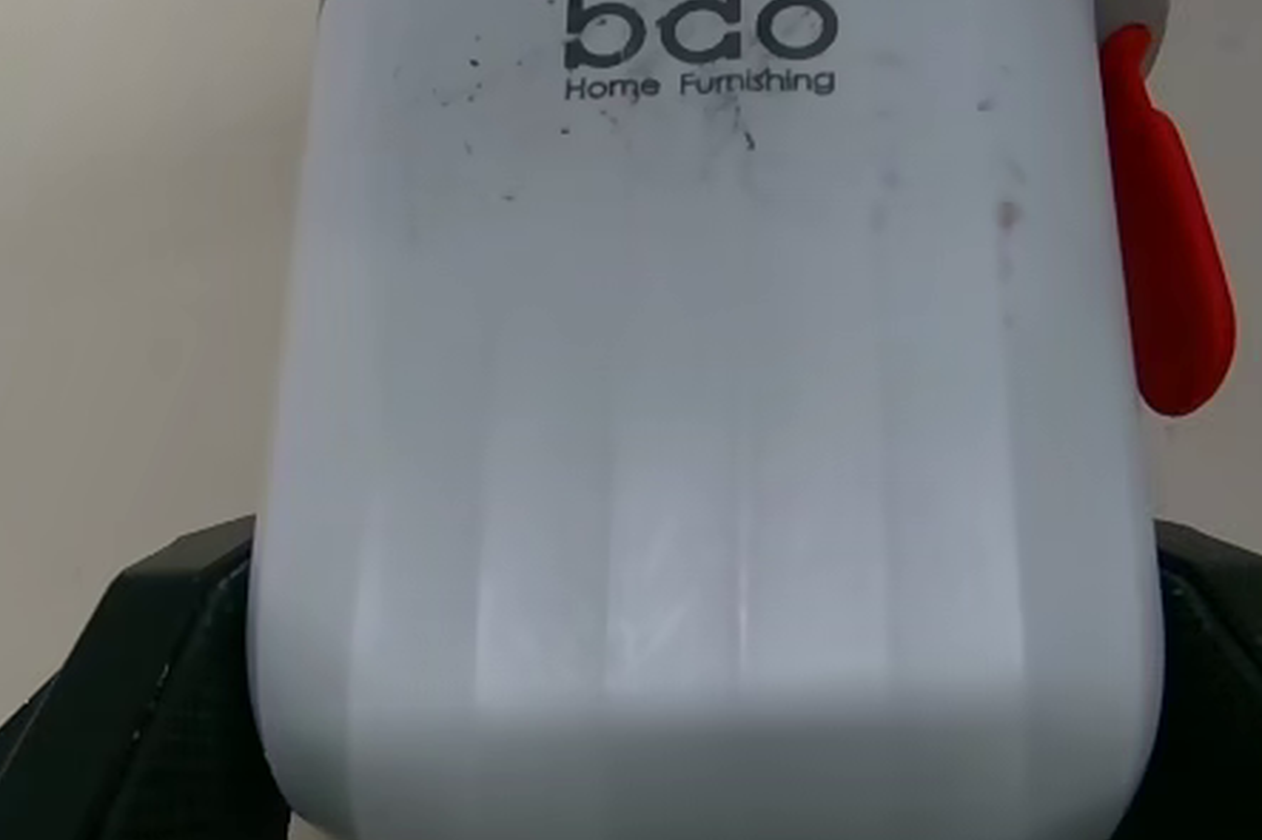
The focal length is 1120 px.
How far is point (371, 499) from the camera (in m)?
0.069
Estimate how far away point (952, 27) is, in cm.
7.6
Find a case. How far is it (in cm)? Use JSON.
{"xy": [722, 363], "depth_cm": 6.9}
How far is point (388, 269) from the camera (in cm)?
7.4
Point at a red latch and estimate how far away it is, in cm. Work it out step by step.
Position in the image: (1166, 246)
Endpoints: (1147, 29), (1193, 408)
Size in pixels = sqrt((1193 - 1147)^2 + (408 - 29)^2) = 382 px
Actual size: about 3.1 cm
Depth = focal length * actual size / size in pixels = 1120 * 3.1 / 382 = 9.1 cm
